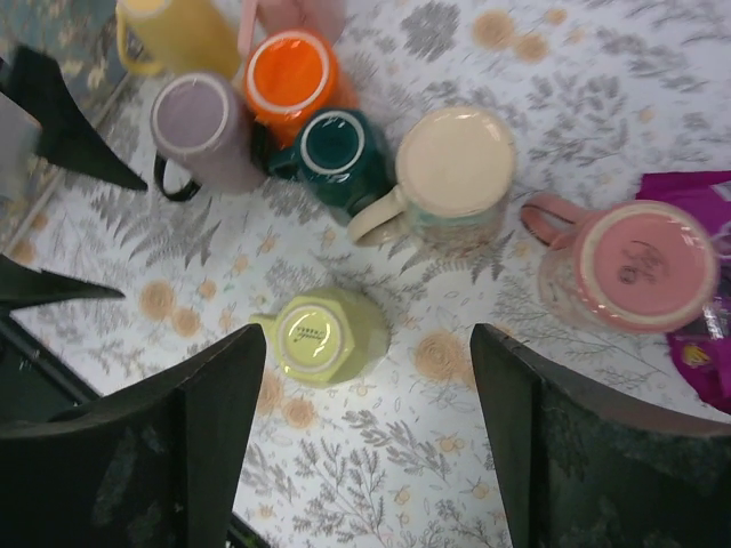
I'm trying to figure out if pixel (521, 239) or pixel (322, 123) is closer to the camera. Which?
Pixel (322, 123)

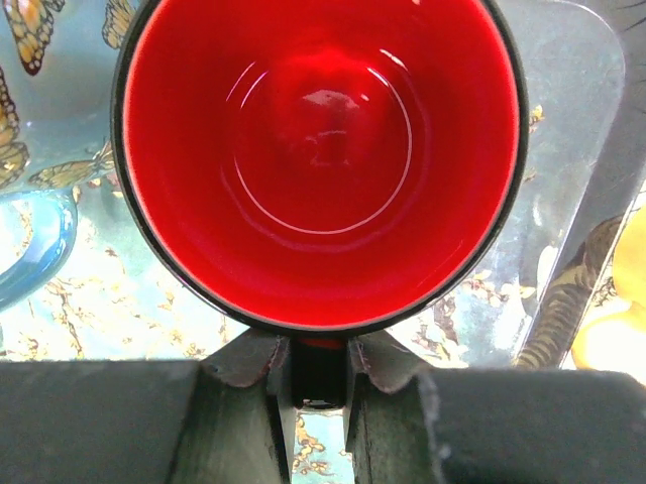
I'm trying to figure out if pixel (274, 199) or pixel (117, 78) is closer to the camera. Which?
Pixel (117, 78)

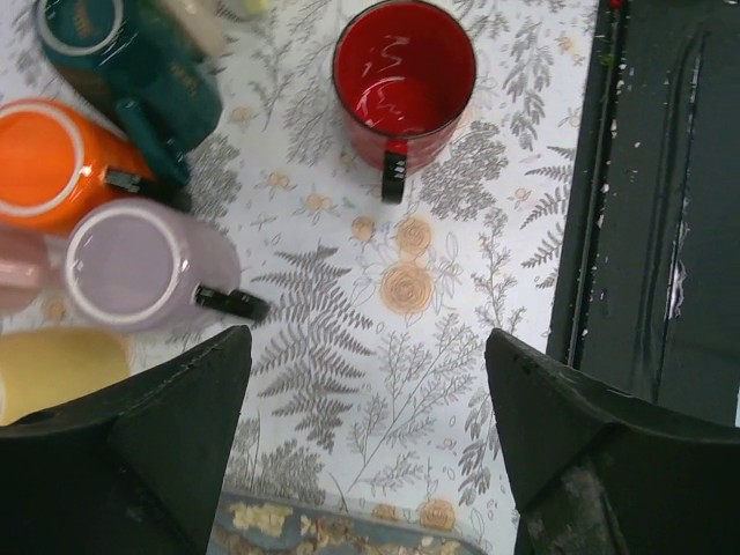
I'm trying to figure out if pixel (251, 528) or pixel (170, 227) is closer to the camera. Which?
Pixel (170, 227)

